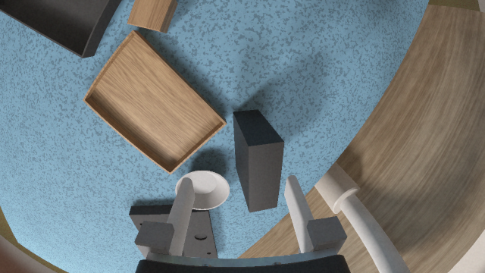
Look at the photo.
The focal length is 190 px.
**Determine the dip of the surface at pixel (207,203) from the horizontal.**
about 53°

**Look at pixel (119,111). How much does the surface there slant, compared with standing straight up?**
about 90°

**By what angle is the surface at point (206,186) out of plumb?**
about 90°

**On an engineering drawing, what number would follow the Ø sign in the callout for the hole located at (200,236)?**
about 2.6 cm

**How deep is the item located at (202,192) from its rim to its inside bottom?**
about 2.1 cm

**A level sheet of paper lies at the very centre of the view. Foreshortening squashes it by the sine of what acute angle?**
about 60°

